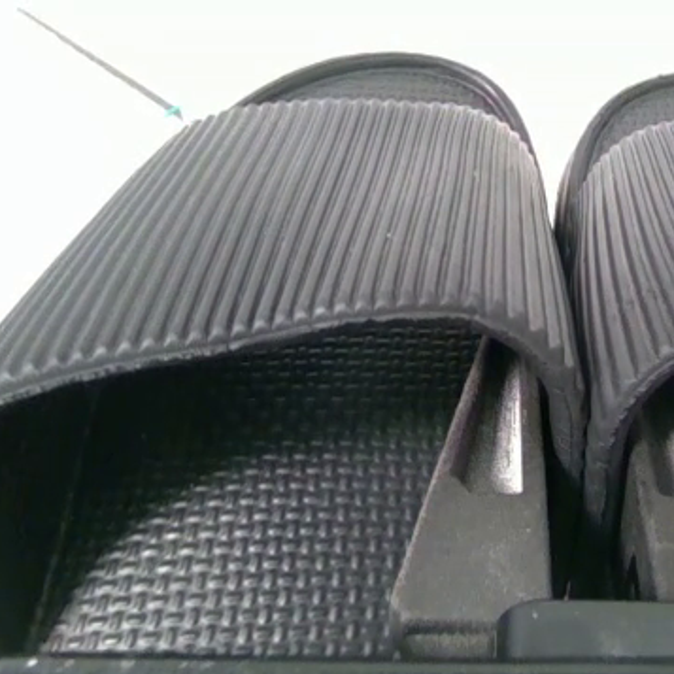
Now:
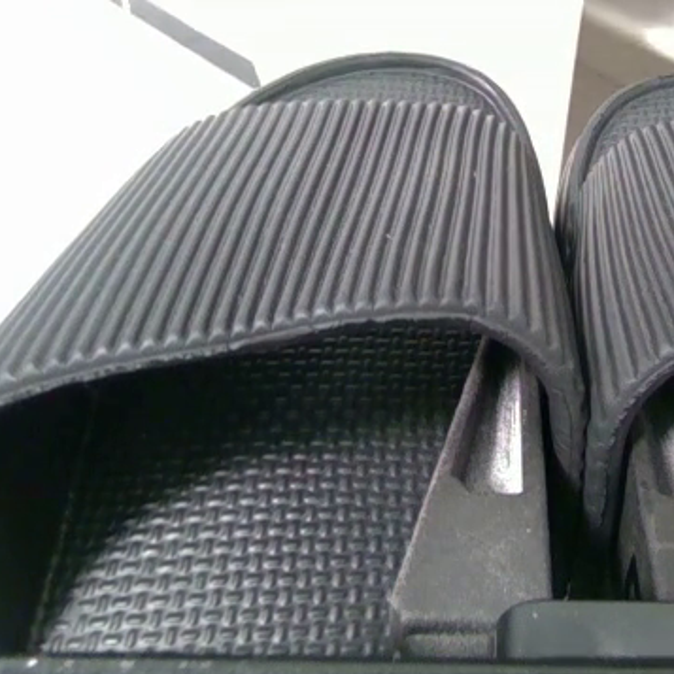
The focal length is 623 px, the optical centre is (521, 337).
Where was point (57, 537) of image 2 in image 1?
on the gripper
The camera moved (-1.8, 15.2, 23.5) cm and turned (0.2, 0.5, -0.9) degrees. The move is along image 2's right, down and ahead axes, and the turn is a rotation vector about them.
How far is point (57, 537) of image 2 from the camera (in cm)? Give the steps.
Match in image 1: it moves with the camera, so can't triangulate
Depth by eye ~ 9.1 cm
